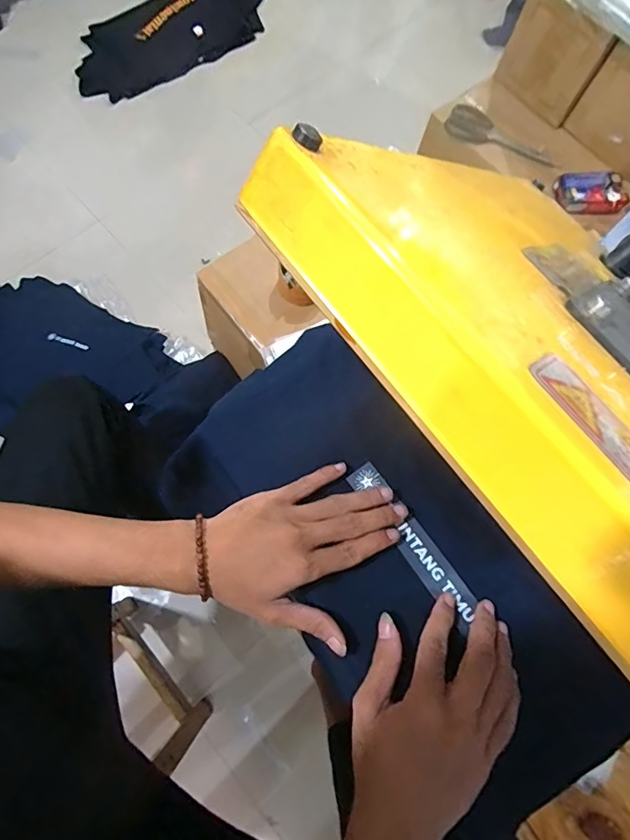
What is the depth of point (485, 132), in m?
0.795
